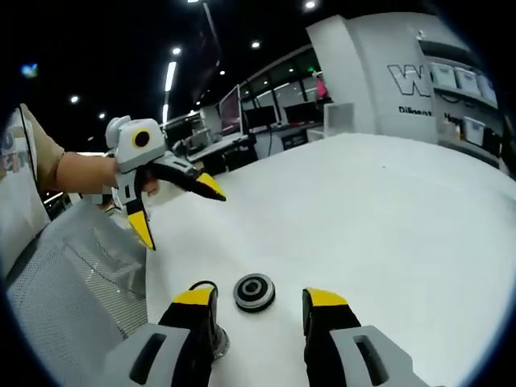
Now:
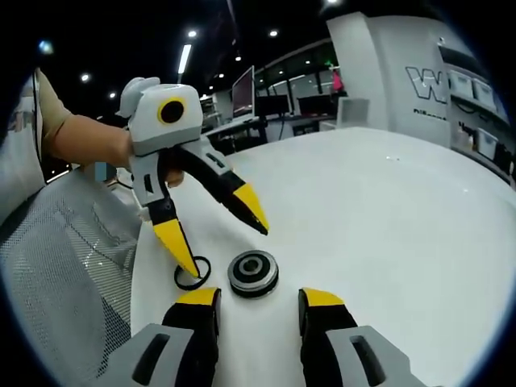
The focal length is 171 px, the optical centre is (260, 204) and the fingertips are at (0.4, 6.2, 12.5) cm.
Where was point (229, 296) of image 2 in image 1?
[235, 313]
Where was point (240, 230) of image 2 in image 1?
[239, 250]
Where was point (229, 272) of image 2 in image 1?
[234, 293]
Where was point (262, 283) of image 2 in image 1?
[263, 301]
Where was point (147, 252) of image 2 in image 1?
[154, 277]
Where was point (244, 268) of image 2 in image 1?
[246, 290]
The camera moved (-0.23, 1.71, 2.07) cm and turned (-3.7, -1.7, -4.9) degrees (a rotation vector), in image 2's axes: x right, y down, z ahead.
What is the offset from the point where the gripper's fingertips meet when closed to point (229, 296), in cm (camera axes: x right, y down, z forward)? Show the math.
In image 1: (235, 313)
Lens distortion: too large to triangulate
Depth by eye ~ 13.2 cm
Right of the camera ~ -2.7 cm
Down from the camera ~ 8.0 cm
Offset = (right, down, depth) - fingertips = (-2.7, 8.0, 13.2) - (0.4, 6.2, 12.5) = (-3.1, 1.8, 0.7) cm
Between the fingers? no
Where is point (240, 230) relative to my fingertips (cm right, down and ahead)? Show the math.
In image 1: (239, 250)
Lens distortion: small
Corrected for the turn = (239, 250) rotated by (3.7, 1.7, 4.9) degrees = (241, 237)
Parallax in y = 237 - 230 = 7 px, too small to triangulate
Depth by eye ~ 21.2 cm
Right of the camera = (x - centre x) * depth / focal length = (240 - 260) * 21.2 / 171 = -2.5 cm
Down from the camera = (y - centre y) * depth / focal length = (230 - 204) * 21.2 / 171 = 3.2 cm
Offset = (right, down, depth) - fingertips = (-2.5, 3.2, 21.2) - (0.4, 6.2, 12.5) = (-2.9, -3.0, 8.7) cm
Between the fingers? no
